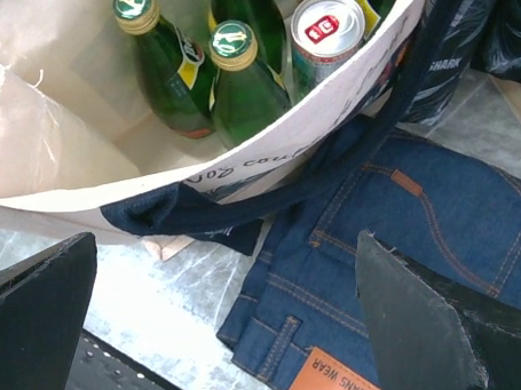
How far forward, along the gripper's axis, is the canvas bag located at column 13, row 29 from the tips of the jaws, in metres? ~0.162 m
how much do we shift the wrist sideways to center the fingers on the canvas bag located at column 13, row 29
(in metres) 0.131 m left
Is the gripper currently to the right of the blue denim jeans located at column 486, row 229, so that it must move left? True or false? false
